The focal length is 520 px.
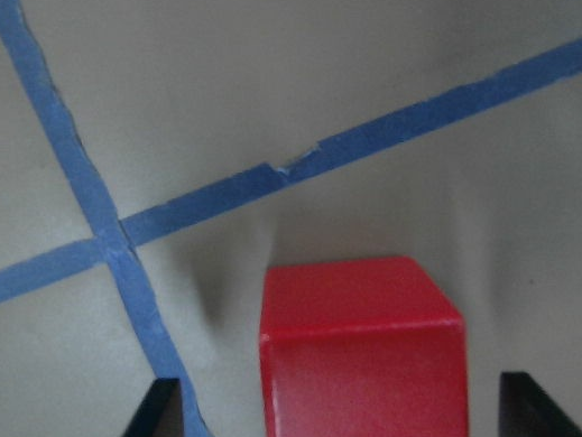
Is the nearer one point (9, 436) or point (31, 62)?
point (31, 62)

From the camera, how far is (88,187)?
160 millimetres

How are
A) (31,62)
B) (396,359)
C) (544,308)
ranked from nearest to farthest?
1. (396,359)
2. (31,62)
3. (544,308)

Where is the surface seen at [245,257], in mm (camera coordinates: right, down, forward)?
(-15, 12, 166)

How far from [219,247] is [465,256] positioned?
0.079 m

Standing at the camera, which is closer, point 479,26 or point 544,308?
point 479,26

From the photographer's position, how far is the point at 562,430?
0.376 ft

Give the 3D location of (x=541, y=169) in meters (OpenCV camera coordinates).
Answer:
(0.078, -0.015, 0.162)

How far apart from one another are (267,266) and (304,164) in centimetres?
3.5

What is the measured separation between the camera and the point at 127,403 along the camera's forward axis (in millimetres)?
176

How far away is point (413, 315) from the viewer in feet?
0.412

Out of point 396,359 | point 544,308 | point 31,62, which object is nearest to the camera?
point 396,359

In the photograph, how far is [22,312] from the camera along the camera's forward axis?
16.8 centimetres

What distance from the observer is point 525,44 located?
15.4cm

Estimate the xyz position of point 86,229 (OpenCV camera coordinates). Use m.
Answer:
(-0.063, 0.003, 0.163)

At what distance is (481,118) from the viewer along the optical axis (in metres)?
0.158

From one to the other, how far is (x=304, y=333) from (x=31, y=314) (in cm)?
9.7

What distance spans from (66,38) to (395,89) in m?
0.098

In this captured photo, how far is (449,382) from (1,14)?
0.515 feet

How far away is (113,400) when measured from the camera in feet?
0.577

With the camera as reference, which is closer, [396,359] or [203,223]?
[396,359]

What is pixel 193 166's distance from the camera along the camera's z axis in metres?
0.159
